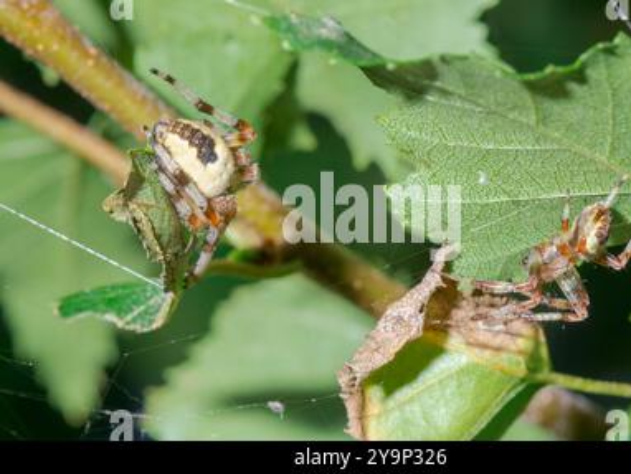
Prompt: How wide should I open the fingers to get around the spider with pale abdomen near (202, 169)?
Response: 0.010 m

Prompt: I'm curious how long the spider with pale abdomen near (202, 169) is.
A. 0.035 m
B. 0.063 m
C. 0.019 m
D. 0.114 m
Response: C

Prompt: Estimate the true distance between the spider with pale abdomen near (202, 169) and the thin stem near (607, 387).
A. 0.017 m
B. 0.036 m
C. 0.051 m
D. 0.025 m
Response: C

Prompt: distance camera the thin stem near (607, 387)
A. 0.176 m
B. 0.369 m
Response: A

